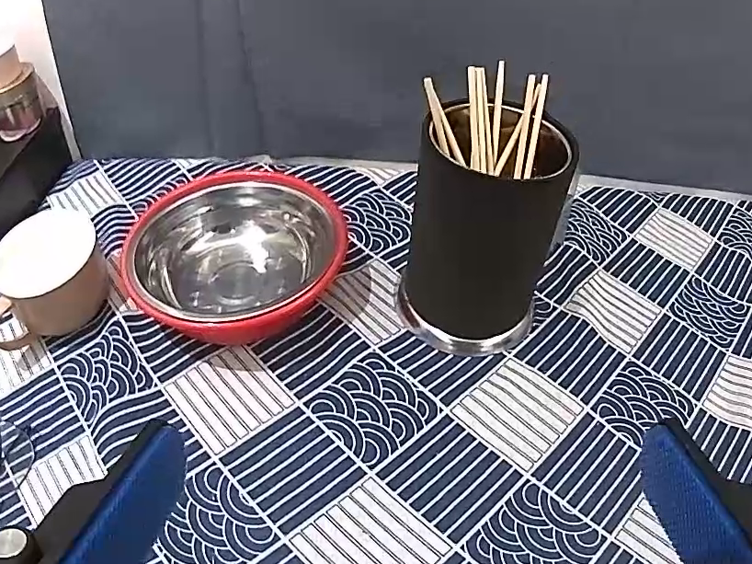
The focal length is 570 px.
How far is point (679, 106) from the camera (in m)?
0.545
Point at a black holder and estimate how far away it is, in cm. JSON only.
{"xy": [481, 233], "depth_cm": 36.7}
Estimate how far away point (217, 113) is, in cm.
55.9
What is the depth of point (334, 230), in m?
0.443
